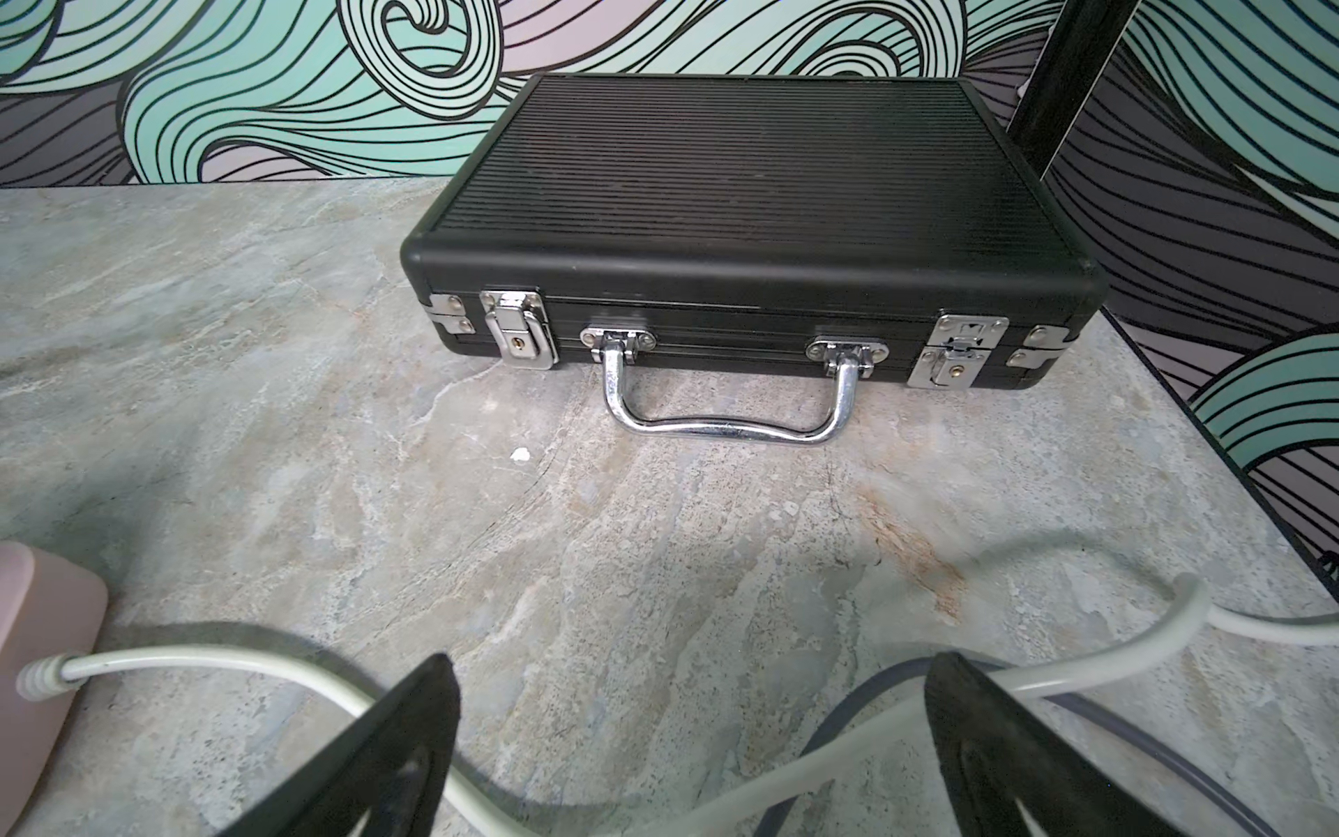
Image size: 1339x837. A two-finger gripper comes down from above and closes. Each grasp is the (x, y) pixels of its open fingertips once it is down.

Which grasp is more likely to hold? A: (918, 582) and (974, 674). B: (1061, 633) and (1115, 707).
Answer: B

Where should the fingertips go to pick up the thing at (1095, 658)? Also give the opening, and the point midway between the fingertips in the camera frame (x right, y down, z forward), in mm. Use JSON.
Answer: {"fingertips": [[1055, 621], [1135, 720]], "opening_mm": 30, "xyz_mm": [138, 79, 157]}

